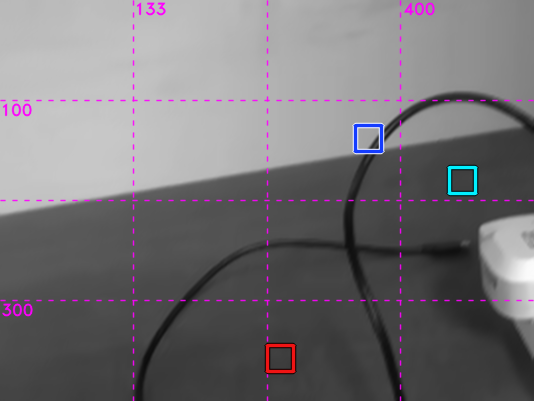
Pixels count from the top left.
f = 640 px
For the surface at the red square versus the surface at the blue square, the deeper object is the surface at the blue square.
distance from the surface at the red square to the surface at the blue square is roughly 11.7 in
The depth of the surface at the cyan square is 21.4 in.
